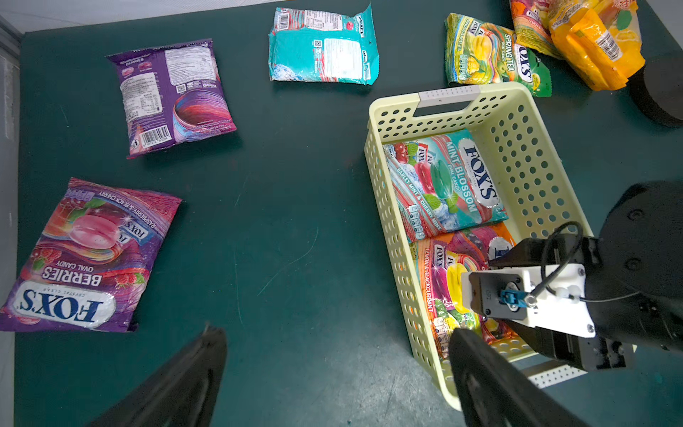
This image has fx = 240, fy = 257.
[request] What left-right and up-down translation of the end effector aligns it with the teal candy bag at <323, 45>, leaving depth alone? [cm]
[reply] Left 2.1 centimetres / up 12.9 centimetres
